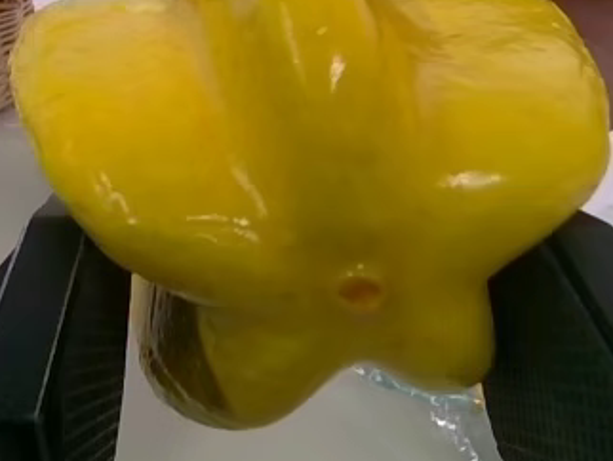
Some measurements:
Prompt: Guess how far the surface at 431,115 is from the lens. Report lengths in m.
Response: 0.069 meters

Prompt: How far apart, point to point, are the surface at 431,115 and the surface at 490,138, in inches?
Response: 0.2 inches

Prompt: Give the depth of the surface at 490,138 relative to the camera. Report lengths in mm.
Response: 69 millimeters

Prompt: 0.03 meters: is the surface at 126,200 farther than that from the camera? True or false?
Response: true

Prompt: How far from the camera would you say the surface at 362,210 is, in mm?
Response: 64 millimeters

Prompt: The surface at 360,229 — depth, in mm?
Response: 65 millimeters

